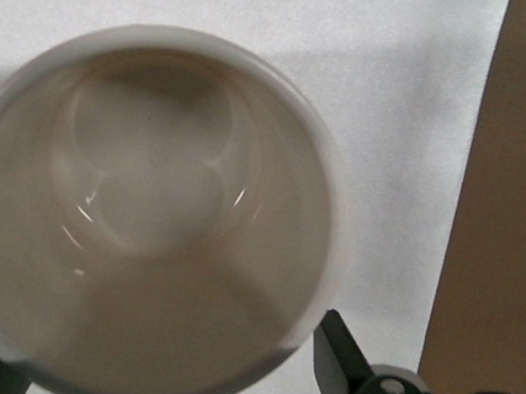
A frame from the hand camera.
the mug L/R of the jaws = left
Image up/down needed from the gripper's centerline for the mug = up
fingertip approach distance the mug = 0.02 meters
